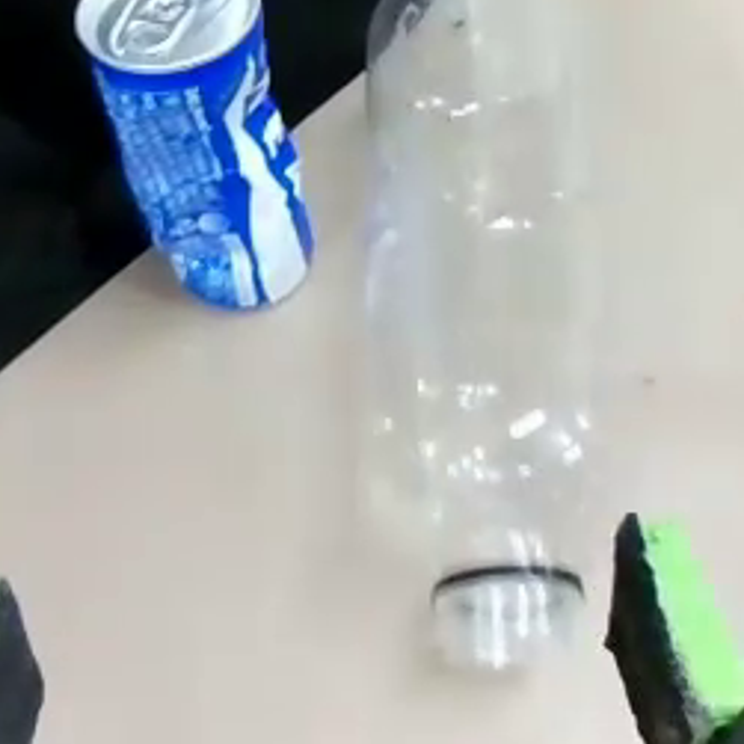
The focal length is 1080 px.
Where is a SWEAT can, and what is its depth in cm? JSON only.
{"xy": [167, 22], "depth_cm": 28.9}
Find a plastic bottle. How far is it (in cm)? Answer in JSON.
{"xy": [490, 520], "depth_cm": 26.5}
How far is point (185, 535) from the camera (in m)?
0.338
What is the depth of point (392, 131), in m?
0.373
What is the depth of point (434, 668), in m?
0.304
